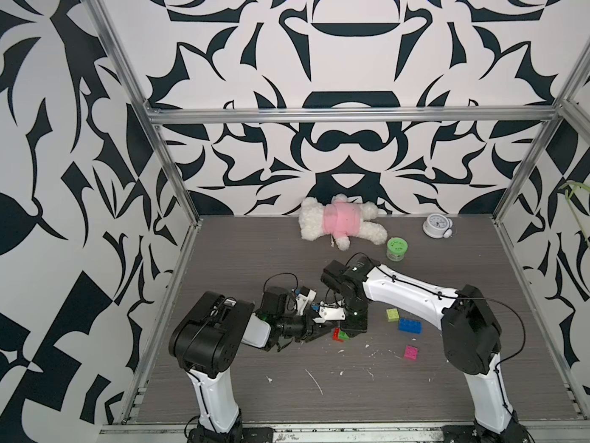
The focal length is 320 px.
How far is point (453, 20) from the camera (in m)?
0.79
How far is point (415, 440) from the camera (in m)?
0.77
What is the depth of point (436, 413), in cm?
80.5
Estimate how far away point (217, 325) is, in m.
0.58
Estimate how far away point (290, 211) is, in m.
1.26
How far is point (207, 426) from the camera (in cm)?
63.5
